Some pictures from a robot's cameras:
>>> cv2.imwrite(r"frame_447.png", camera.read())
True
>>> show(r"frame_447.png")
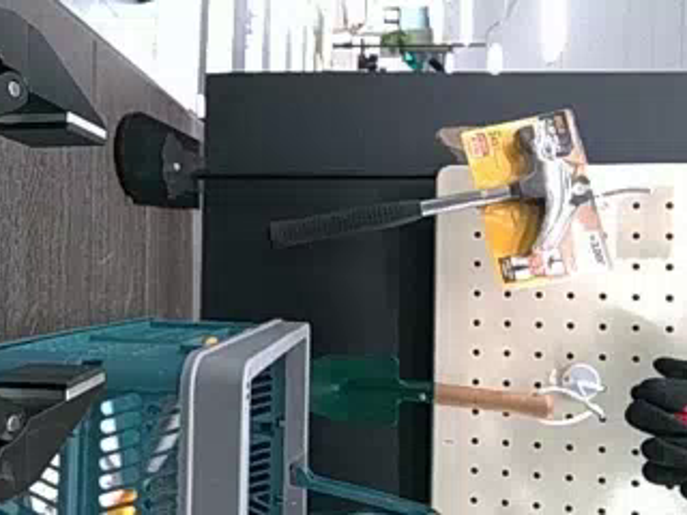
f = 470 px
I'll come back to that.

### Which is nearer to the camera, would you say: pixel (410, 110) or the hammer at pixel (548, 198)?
the hammer at pixel (548, 198)

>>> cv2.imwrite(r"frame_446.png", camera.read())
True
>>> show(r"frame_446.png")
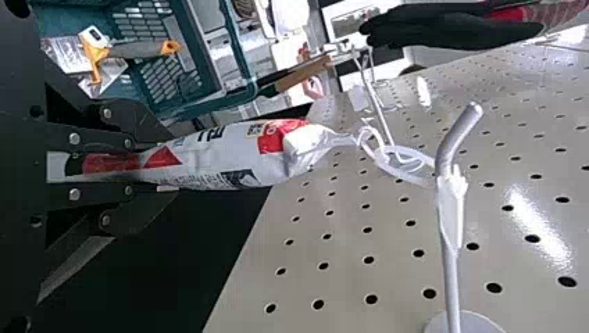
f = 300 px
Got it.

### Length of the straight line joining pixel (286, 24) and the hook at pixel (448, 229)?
approximately 1693 mm

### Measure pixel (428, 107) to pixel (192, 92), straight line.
approximately 378 mm

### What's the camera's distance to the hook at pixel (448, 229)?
approximately 82 mm

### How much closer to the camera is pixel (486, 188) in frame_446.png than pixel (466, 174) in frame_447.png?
265 mm

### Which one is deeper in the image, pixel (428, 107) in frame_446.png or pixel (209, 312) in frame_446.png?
pixel (428, 107) in frame_446.png

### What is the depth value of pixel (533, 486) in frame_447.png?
approximately 461 mm

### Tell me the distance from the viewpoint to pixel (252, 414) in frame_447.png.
approximately 384 mm

